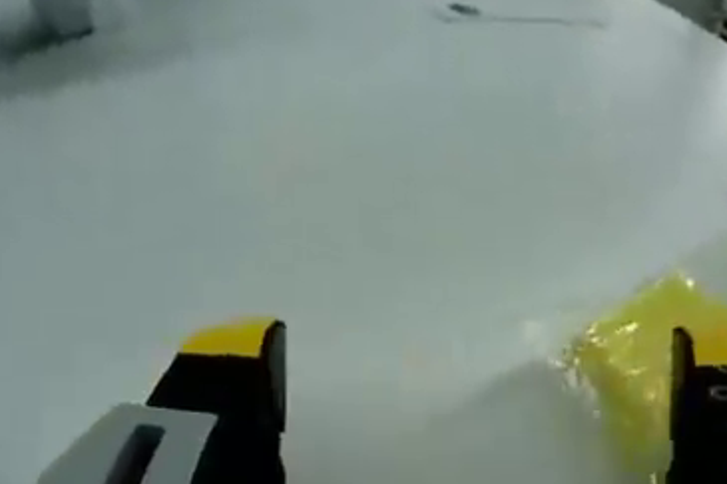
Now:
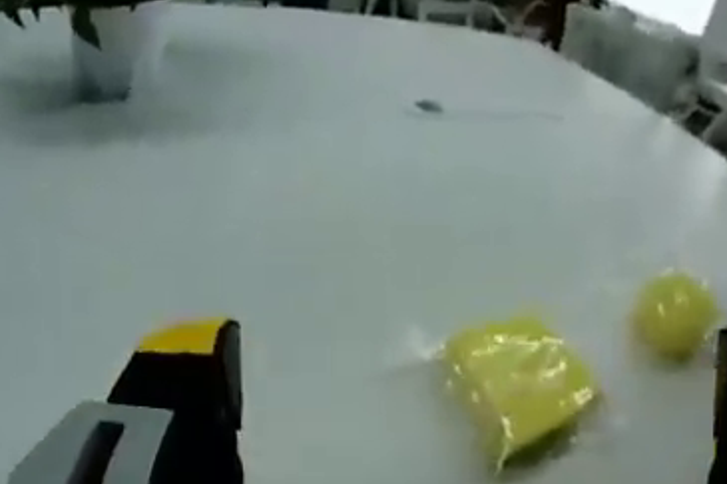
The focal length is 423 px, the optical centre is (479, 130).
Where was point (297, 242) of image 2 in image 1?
[303, 192]
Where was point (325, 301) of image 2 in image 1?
[353, 287]
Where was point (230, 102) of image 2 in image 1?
[214, 20]
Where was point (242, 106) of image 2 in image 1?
[229, 22]
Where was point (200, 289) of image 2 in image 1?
[157, 284]
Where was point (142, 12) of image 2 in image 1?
out of view
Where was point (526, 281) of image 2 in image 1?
[632, 226]
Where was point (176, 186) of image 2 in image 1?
[134, 128]
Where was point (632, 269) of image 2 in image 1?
out of view
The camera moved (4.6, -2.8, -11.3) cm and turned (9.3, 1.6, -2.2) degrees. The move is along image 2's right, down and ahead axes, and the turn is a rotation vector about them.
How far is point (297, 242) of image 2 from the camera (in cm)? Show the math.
Match in image 1: (303, 192)
Lens distortion: too large to triangulate
Depth by eye ≈ 31.9 cm
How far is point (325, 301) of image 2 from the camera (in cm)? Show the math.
Match in image 1: (353, 287)
Lens distortion: too large to triangulate
Depth by eye ≈ 27.4 cm
